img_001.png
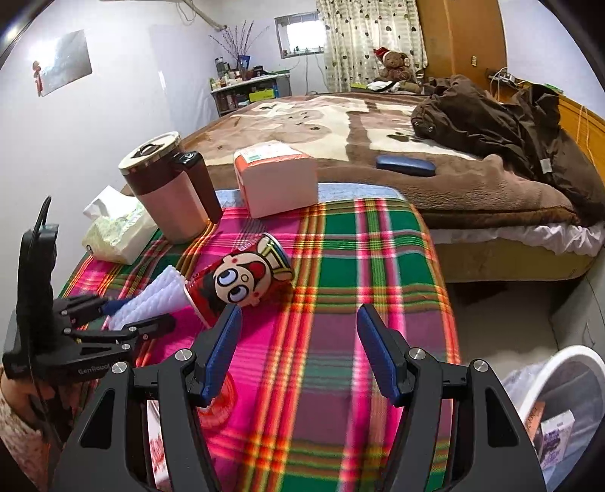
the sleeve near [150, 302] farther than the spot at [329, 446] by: 0.062 meters
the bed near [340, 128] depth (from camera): 0.741 meters
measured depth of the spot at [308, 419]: 0.126 meters
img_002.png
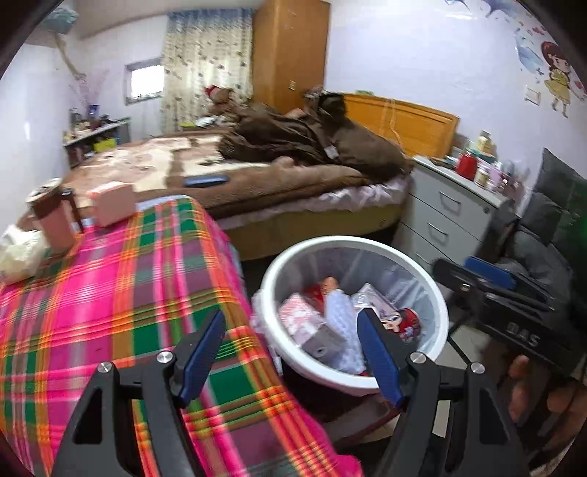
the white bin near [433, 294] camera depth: 0.262 meters
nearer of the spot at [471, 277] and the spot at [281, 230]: the spot at [471, 277]
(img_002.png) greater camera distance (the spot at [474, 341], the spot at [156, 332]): the spot at [474, 341]
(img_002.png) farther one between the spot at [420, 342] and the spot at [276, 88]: the spot at [276, 88]
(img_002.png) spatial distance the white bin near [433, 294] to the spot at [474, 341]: 0.834 meters
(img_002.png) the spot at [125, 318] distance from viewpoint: 0.202 meters
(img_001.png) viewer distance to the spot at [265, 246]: 0.185 meters
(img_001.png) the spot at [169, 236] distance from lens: 0.283 meters
